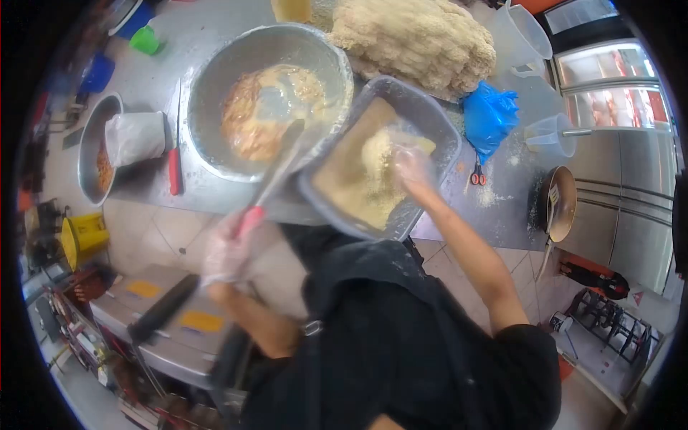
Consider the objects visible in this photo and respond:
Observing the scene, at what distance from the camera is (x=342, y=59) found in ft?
1.165

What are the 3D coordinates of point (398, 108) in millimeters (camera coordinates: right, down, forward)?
(107, -287, 488)

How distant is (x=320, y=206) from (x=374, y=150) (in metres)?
0.155

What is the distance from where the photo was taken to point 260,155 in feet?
1.567

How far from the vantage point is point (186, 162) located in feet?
1.389

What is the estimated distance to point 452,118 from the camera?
549 millimetres

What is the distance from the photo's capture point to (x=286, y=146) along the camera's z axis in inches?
14.81

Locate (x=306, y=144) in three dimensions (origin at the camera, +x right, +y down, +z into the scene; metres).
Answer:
(-0.082, -0.134, 0.353)

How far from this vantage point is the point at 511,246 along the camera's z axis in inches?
25.18

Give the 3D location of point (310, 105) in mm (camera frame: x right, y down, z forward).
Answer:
(-110, -292, 482)

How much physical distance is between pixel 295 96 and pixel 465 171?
1.684ft

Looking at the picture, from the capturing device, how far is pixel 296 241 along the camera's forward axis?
1.958 ft

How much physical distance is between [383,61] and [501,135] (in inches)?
15.19

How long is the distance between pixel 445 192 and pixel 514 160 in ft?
1.093

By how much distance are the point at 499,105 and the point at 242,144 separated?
0.645 m

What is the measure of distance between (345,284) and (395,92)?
421mm

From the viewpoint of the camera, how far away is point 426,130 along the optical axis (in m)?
0.510

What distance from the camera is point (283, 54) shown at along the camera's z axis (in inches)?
16.35
